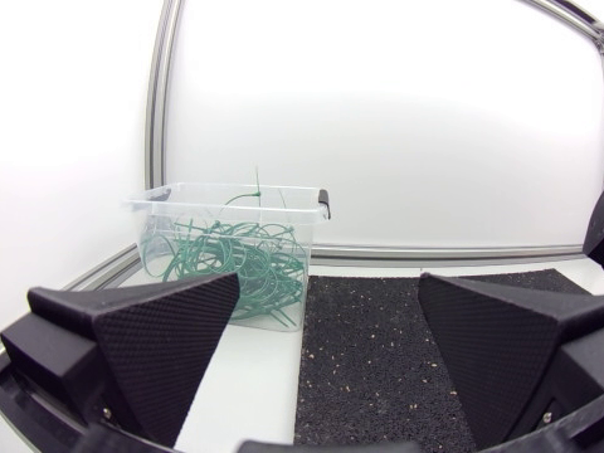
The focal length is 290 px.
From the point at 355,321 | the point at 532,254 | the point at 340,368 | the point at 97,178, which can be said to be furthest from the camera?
the point at 532,254

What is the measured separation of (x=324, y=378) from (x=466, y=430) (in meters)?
0.159

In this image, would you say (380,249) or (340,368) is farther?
(380,249)

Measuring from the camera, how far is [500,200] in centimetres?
58.9

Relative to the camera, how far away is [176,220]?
0.333 metres

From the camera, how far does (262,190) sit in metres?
0.480

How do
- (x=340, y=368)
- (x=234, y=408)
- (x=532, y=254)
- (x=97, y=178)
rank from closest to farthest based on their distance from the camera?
1. (x=234, y=408)
2. (x=340, y=368)
3. (x=97, y=178)
4. (x=532, y=254)

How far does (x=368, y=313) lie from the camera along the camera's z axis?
402mm

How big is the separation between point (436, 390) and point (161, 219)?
37.9 cm

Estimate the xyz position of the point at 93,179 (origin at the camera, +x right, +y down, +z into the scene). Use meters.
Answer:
(-0.379, -0.075, 0.411)

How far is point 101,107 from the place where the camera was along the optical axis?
394 millimetres

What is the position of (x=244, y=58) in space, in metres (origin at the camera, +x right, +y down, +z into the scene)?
(-0.135, -0.369, 0.547)

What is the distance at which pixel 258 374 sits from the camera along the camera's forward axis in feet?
0.961

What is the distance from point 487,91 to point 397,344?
0.604 metres

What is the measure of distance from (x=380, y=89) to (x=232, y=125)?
334mm

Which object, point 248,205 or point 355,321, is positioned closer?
point 355,321

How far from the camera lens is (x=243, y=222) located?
315 millimetres

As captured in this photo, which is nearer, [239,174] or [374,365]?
[374,365]

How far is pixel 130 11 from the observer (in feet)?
1.228

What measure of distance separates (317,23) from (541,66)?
62.2cm

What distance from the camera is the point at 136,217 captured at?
1.144ft

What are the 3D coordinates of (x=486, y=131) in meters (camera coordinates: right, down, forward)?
(0.436, -0.221, 0.548)

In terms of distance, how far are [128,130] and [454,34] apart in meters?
0.768
